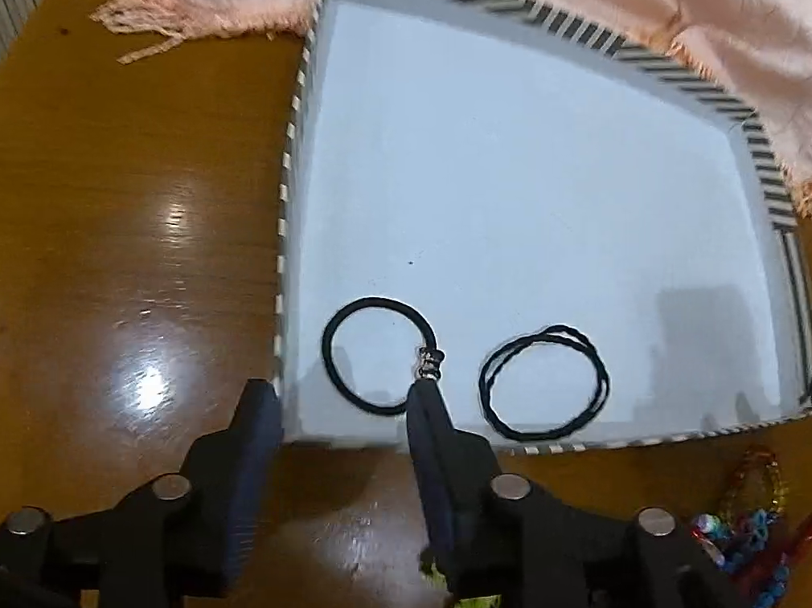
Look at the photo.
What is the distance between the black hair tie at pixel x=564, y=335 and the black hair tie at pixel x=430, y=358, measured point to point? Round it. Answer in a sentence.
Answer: My estimate is 7 cm.
